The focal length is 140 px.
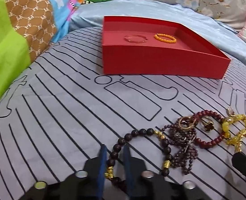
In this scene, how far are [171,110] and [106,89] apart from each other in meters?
0.089

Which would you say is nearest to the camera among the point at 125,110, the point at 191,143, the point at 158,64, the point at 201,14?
the point at 191,143

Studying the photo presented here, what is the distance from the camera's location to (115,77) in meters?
0.204

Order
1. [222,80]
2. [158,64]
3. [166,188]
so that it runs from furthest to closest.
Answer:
[222,80]
[158,64]
[166,188]

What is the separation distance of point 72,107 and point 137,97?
3.25 inches

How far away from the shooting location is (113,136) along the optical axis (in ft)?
0.442

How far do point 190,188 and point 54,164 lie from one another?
115 mm

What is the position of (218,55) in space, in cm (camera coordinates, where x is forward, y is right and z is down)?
(23.1, 20.5, -9.9)

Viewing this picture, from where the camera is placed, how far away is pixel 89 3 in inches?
29.21

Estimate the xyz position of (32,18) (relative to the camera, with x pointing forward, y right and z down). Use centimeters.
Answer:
(22.9, -20.7, -20.2)

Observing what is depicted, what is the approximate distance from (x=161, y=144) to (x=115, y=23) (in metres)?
0.352

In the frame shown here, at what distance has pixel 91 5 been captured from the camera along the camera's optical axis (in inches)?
23.83

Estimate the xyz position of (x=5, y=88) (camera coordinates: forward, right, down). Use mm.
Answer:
(177, -208, -26)

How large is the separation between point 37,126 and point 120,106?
10.1 centimetres

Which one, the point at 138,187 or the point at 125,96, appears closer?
the point at 138,187

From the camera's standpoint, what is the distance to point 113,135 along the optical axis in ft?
0.446

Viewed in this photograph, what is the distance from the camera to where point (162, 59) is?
19.3cm

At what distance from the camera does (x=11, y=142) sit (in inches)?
4.46

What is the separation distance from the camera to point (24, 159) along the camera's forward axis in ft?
0.342

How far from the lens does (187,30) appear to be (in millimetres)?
332

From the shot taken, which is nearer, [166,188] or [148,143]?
[166,188]

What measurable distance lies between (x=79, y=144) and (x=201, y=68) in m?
0.222

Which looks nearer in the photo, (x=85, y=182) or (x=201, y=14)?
(x=85, y=182)
